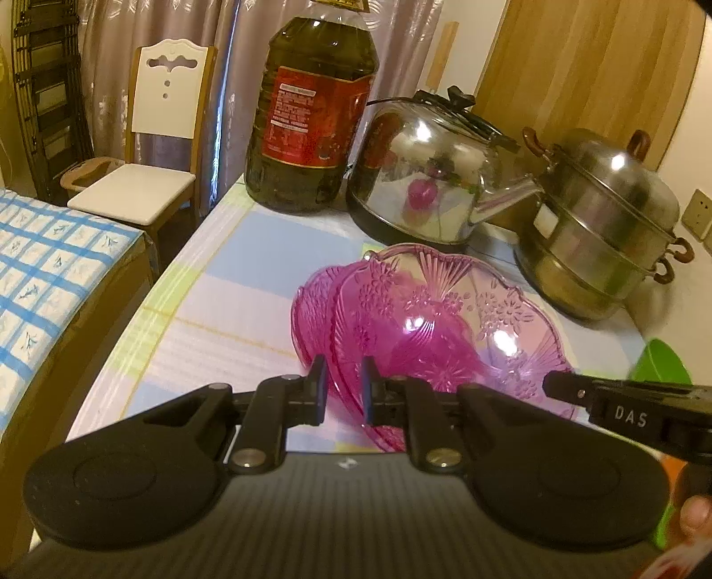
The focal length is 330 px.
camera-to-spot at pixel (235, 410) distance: 9.1 cm.
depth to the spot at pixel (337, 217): 52.5 cm.
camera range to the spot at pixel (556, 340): 21.0 cm.
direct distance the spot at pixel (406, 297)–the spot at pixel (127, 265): 81.4 cm.
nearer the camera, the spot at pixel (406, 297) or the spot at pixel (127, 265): The spot at pixel (406, 297).
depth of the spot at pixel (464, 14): 63.7 cm.
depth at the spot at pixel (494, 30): 43.1 cm.
